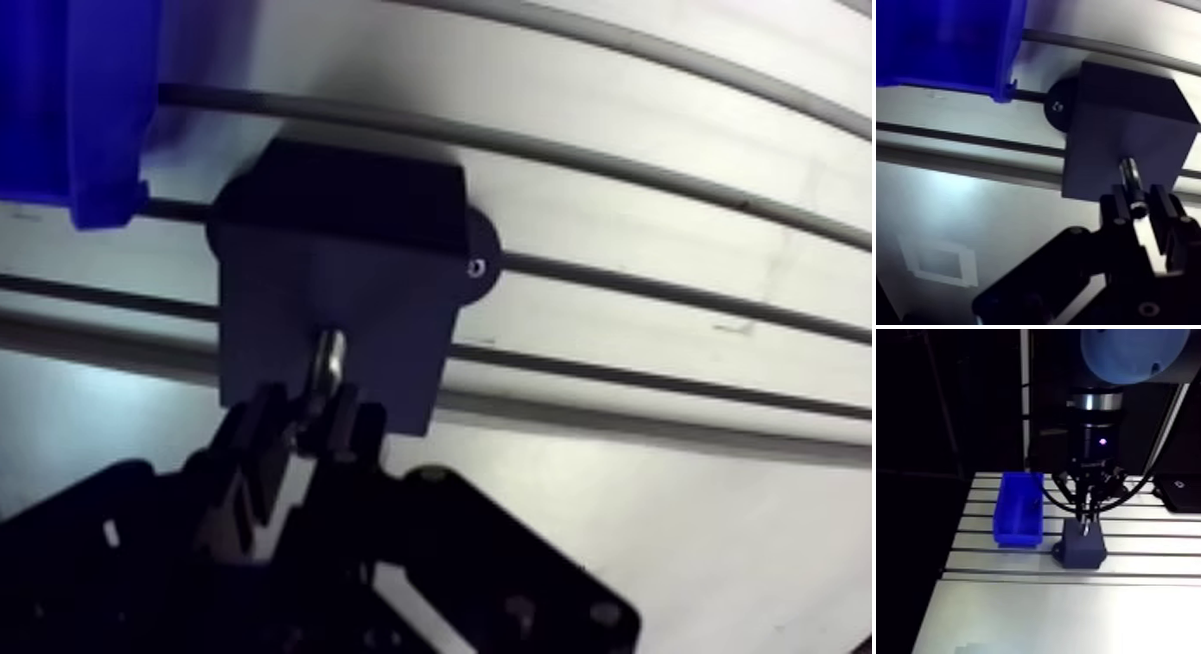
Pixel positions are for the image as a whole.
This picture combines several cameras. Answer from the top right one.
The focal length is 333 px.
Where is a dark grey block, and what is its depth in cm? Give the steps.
Pixel: (1121, 130)
Opposite edges: (1070, 127), (1188, 152)
Size in pixels = sqrt((1188 - 1070)^2 + (152 - 127)^2) = 121 px
Physical size ≈ 7.7 cm
Distance from the camera = focal length * physical size / size in pixels = 333 * 7.7 / 121 = 21.2 cm
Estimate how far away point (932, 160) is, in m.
0.29
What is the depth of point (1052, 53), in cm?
23.6
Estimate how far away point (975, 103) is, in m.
0.26
